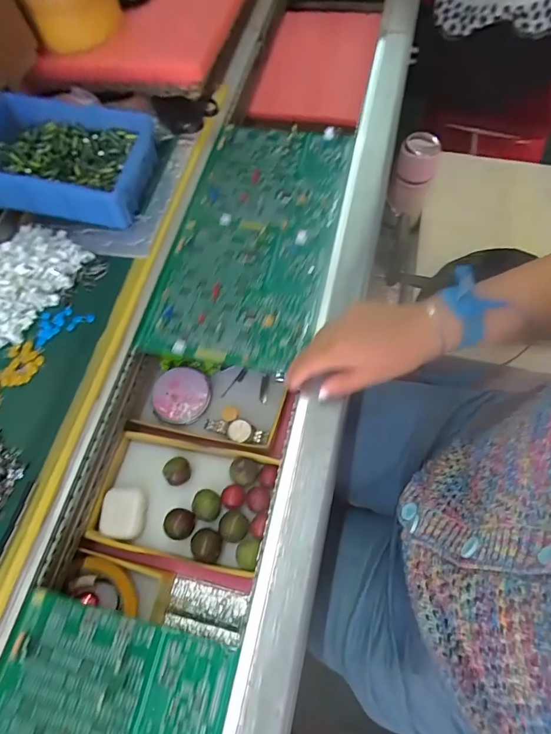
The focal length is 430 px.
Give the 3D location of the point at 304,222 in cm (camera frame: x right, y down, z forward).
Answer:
(3.6, -17.8, 52.4)

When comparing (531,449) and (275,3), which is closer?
(531,449)

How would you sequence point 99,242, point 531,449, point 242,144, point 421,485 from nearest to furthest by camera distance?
point 531,449 → point 421,485 → point 99,242 → point 242,144

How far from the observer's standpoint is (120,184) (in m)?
0.478

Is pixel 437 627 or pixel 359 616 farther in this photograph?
pixel 359 616

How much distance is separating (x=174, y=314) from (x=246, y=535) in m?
0.249

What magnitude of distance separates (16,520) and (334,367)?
314 mm

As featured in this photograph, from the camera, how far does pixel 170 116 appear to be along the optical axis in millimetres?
573

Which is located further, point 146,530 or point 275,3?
point 275,3

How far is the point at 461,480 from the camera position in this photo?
0.377 meters

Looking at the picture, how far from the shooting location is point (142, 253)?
0.492m

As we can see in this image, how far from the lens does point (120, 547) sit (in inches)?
17.13

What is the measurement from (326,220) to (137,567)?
17.28 inches

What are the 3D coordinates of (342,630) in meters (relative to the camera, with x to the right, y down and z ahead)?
(0.074, 0.291, 0.470)

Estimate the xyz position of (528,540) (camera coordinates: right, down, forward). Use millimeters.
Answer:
(155, 106, 261)

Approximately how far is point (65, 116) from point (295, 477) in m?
0.509

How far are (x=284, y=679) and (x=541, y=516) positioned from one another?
8.84 inches

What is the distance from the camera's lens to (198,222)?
53.3 cm

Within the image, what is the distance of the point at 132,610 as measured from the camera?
16.94 inches

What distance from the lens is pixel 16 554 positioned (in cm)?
36.9

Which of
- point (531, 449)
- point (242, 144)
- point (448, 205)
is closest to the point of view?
point (531, 449)

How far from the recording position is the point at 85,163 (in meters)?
0.513

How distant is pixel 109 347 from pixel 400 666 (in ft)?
1.453
